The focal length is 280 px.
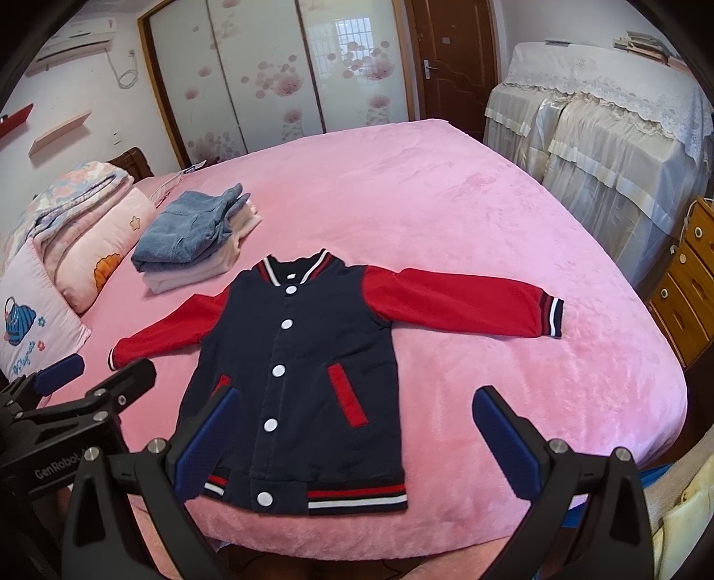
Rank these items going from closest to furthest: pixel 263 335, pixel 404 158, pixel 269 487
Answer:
pixel 269 487
pixel 263 335
pixel 404 158

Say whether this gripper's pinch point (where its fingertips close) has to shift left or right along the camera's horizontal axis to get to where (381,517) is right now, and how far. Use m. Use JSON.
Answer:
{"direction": "right", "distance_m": 0.022}

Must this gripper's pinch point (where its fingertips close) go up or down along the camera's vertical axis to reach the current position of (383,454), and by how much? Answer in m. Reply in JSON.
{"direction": "down", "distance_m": 0.117}

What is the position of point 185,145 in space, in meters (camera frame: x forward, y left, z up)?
(1.811, 1.596, 1.490)

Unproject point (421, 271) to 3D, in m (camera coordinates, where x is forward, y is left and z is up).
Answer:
(0.423, -0.100, 0.056)

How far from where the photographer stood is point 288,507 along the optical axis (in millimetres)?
223

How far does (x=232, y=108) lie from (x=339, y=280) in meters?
2.230

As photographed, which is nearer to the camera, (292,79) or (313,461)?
(313,461)

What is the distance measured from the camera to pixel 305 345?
1.200 feet

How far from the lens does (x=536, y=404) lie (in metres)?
0.255

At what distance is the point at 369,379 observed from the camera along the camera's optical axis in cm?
31.1

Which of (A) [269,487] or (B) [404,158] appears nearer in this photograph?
(A) [269,487]

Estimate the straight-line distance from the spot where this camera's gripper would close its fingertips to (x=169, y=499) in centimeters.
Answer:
10.0

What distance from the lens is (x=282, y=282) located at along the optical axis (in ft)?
1.525

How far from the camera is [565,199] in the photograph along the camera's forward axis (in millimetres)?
899

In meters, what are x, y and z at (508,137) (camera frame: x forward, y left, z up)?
(1.312, -0.975, 1.095)

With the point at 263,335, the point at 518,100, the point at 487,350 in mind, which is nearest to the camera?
the point at 487,350

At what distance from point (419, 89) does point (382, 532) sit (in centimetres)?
305.8

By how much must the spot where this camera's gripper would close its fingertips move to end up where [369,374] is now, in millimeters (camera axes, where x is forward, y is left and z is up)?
(187, -12, -44)

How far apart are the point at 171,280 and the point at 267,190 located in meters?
0.477

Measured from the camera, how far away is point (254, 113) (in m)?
1.696

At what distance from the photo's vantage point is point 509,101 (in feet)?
3.772

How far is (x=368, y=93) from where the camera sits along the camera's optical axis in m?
1.651

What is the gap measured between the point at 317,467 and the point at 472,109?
3200mm

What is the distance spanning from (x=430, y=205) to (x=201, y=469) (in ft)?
2.025

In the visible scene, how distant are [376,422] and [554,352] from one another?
0.834ft

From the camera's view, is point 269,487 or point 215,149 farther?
point 215,149
